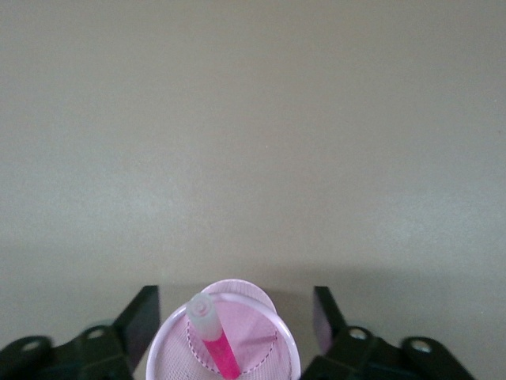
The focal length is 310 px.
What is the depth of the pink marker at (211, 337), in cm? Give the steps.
True span ~ 1.3 cm
Edge pixels: (203, 341), (223, 333)
Span in pixels = sqrt((223 - 203)**2 + (341 - 333)**2) = 22 px
Distance from the camera = focal length * true span / span in pixels = 310 * 1.3 / 22 = 18.3 cm
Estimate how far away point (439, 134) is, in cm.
30.2
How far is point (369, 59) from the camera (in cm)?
31.4
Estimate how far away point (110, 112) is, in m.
0.299
